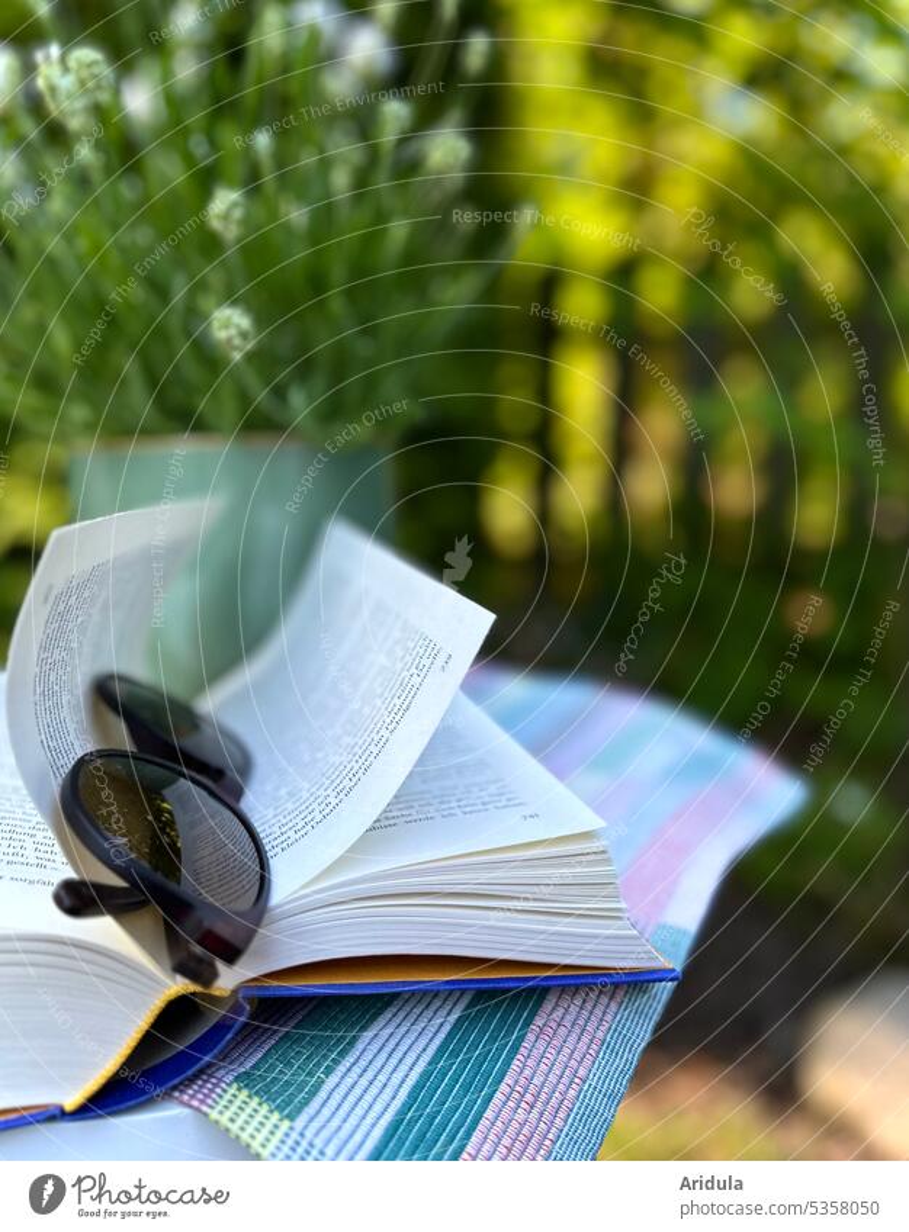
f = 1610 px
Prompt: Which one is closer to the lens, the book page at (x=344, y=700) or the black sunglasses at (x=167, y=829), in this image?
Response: The black sunglasses

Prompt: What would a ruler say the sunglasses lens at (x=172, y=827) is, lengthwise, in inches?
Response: 2.4 inches

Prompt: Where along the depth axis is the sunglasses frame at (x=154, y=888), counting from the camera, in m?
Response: 0.426 metres

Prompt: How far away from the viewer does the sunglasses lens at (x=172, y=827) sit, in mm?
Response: 460 millimetres

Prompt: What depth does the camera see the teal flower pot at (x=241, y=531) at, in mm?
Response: 680 millimetres

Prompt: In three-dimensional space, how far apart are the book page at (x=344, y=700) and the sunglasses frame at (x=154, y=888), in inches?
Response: 5.1 inches

